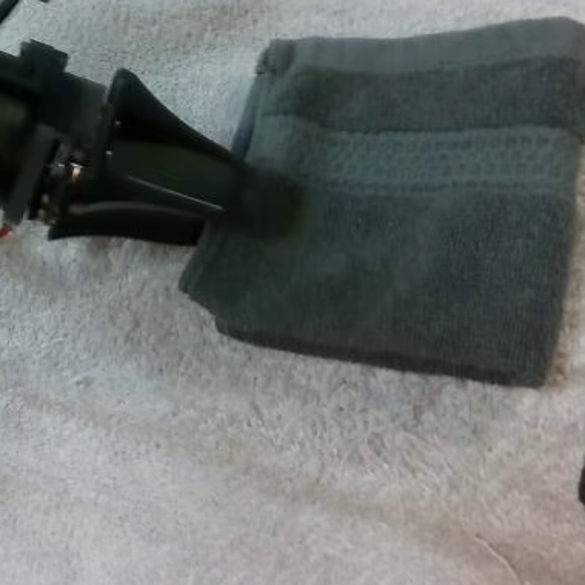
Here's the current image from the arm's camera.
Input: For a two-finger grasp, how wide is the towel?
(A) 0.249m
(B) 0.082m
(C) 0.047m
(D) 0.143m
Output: (D) 0.143m
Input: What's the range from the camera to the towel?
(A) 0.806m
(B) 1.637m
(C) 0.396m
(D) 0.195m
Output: (C) 0.396m
